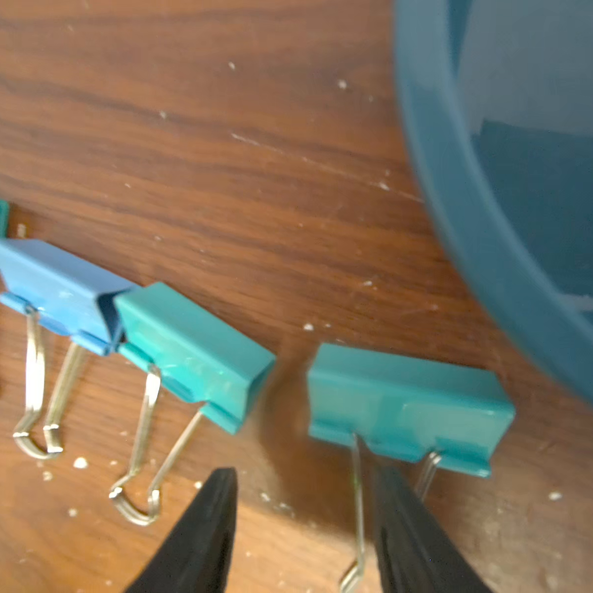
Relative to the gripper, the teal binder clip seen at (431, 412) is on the right.
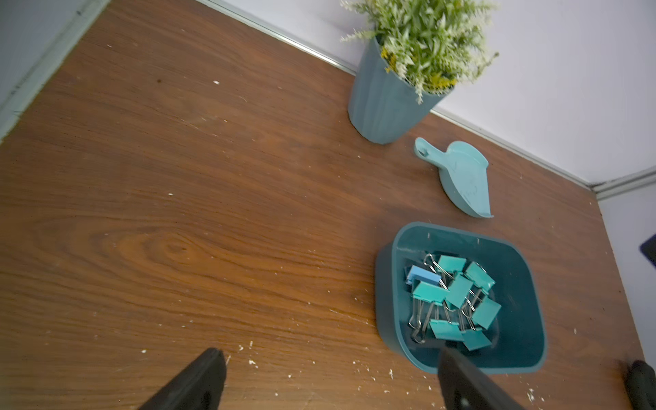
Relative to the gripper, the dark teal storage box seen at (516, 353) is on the right.
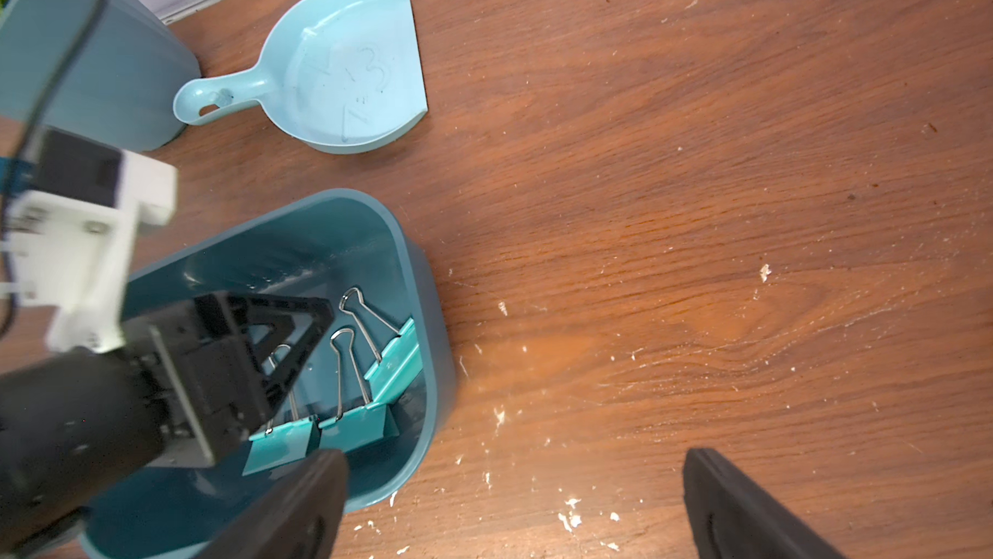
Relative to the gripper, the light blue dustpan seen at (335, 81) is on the left.
